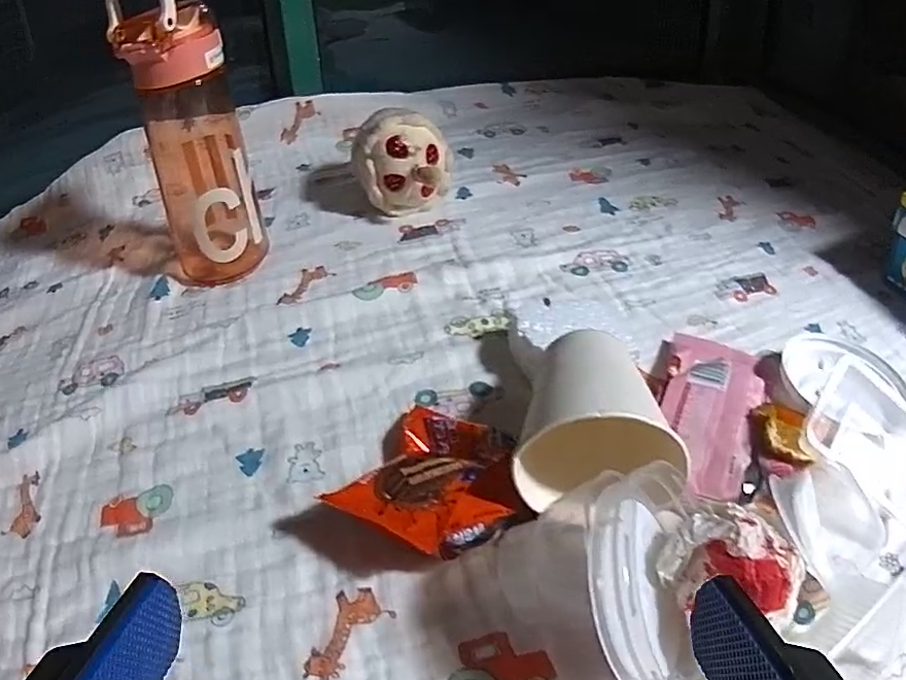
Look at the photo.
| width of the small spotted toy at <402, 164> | 8 centimeters. |
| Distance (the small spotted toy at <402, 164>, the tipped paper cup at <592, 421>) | 31 centimeters. |
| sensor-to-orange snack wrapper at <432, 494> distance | 28 centimeters. |
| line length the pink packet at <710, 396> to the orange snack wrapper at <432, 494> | 16 centimeters. |
